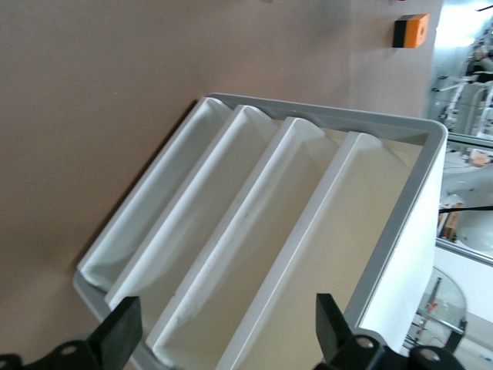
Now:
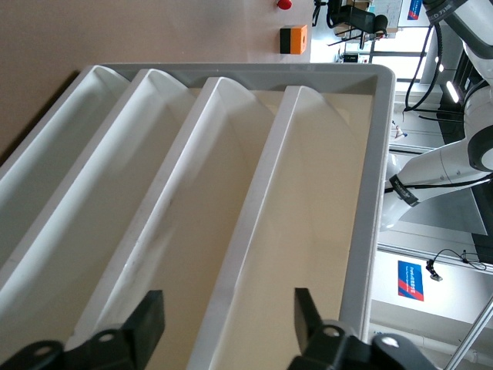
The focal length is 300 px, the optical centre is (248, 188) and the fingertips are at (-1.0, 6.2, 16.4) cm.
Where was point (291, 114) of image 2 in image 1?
[346, 158]
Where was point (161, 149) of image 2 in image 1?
[249, 165]
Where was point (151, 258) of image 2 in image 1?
[228, 253]
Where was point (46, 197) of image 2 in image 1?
[169, 194]
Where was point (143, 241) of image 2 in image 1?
[222, 243]
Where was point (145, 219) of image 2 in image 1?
[224, 228]
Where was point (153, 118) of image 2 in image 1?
[246, 140]
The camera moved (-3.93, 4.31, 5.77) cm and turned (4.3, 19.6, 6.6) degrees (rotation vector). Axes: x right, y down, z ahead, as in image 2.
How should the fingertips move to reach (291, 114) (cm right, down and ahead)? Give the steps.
Same point in image 1: (346, 158)
Lens distortion: small
With the camera's turn undone = (346, 158) rotated by (-4.3, -19.6, -6.6) degrees = (237, 177)
Parallax in y = 177 - 114 = 63 px
Pixels from centre = 177 - 188 = -11 px
Depth = (focal length × move down - pixels from centre × move ahead) / parallax = (300 × 4.31 - (-11) × 5.77) / 63 = (1293 - (-63.47)) / 63 = 1356.47 / 63 = 21.5 cm
Right of the camera = (x - centre x) × depth / focal length = (291 - 248) × 21.5 / 300 = 3.1 cm
Down from the camera = (y - centre y) × depth / focal length = (114 - 188) × 21.5 / 300 = -5.3 cm
Offset = (right, down, depth) - fingertips = (3.1, -5.3, 21.5) - (-1.0, 6.2, 16.4) = (4.1, -11.5, 5.1) cm
Would closing now pinch that exact spot? no
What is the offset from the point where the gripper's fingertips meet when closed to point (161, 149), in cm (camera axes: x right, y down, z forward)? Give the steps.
Same point in image 1: (249, 165)
Lens distortion: small
With the camera's turn undone = (249, 165) rotated by (-4.3, -19.6, -6.6) degrees = (141, 193)
Parallax in y = 193 - 149 = 44 px
Pixels from centre = 193 - 188 = 5 px
Depth = (focal length × move down - pixels from centre × move ahead) / parallax = (300 × 4.31 - 5 × 5.77) / 44 = (1293 - 28.85) / 44 = 1264.15 / 44 = 28.7 cm
Right of the camera = (x - centre x) × depth / focal length = (161 - 248) × 28.7 / 300 = -8.3 cm
Down from the camera = (y - centre y) × depth / focal length = (149 - 188) × 28.7 / 300 = -3.7 cm
Offset = (right, down, depth) - fingertips = (-8.3, -3.7, 28.7) - (-1.0, 6.2, 16.4) = (-7.3, -9.9, 12.3) cm
Would closing now pinch that exact spot? no
